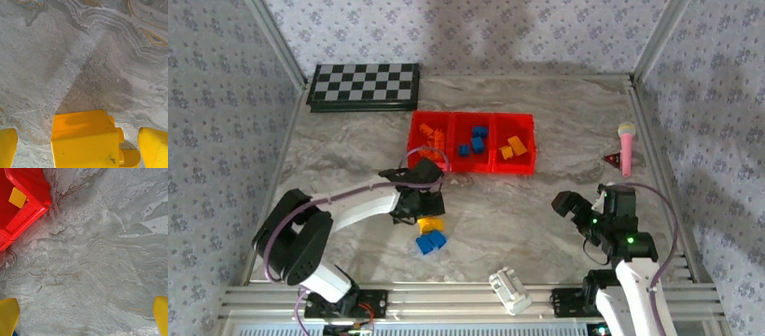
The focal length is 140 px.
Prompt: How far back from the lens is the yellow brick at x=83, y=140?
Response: roughly 0.076 m

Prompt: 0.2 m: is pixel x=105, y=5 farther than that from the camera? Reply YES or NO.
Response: NO

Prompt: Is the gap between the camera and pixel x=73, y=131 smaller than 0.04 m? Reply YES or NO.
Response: NO

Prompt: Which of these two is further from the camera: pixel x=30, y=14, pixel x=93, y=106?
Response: pixel x=93, y=106

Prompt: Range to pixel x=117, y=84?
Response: roughly 0.105 m

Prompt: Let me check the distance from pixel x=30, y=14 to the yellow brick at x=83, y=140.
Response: roughly 0.083 m

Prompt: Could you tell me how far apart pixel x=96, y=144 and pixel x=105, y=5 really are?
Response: roughly 0.087 m

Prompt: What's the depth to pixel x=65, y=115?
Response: roughly 0.100 m

